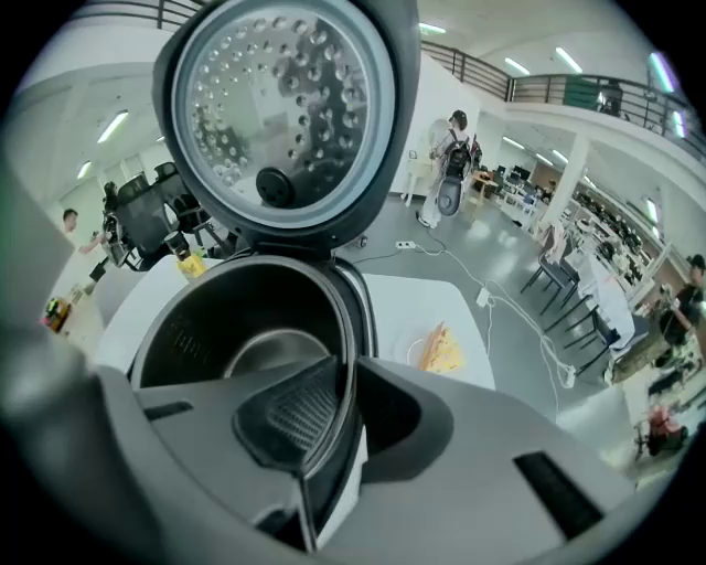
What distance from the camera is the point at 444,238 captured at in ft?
6.831

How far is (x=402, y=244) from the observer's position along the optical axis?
1.996 meters

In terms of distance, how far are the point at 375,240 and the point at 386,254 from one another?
29.3 centimetres

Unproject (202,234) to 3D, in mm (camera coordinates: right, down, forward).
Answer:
(-1162, -340, 1021)

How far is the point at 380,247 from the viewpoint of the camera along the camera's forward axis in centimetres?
195.5

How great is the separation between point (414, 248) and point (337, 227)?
6.409 feet

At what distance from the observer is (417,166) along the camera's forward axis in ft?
7.673

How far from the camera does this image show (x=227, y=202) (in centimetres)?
17.5

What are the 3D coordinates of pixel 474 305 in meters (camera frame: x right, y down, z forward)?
(1.168, 0.256, 1.357)

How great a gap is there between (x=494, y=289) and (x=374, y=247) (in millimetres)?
1444

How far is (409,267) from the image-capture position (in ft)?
5.664

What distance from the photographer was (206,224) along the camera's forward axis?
3.177 feet

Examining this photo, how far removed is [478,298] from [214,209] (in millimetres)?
1899

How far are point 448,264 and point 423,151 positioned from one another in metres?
2.195

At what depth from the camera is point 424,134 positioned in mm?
2187

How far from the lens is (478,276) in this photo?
1.610 metres

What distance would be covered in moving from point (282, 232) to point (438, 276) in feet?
5.766

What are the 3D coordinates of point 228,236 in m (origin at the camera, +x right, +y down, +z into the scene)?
(-1.075, -0.363, 1.248)
